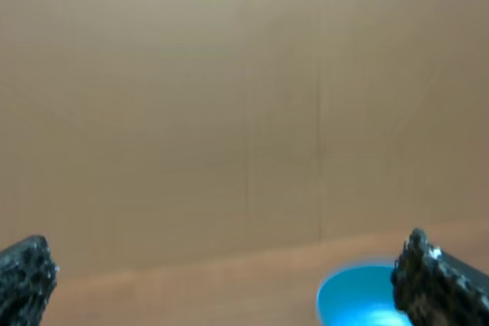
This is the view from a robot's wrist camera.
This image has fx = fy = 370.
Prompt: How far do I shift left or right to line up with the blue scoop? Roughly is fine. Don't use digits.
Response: Right by sixteen centimetres

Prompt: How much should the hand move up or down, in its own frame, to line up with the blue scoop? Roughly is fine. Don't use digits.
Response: Down by thirty-two centimetres

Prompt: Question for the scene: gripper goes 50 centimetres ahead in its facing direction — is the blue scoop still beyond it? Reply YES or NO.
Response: NO

